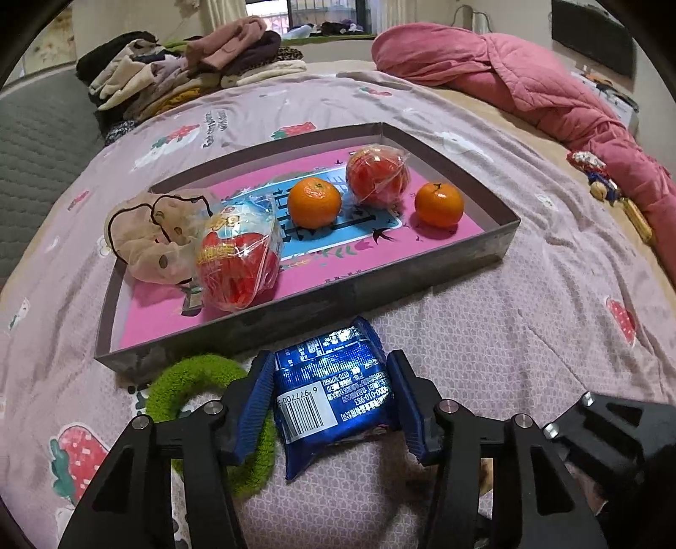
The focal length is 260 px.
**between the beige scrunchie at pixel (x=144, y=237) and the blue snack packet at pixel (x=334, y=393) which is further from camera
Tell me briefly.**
The beige scrunchie lies farther out.

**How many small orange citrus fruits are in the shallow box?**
There are two small orange citrus fruits in the box.

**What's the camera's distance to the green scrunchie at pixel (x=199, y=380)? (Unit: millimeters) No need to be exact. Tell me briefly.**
Somewhere near 116 mm.

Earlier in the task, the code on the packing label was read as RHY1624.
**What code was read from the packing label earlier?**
RHY1624

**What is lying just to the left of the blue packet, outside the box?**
A fuzzy green ring

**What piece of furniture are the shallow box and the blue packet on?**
A bed with a patterned sheet

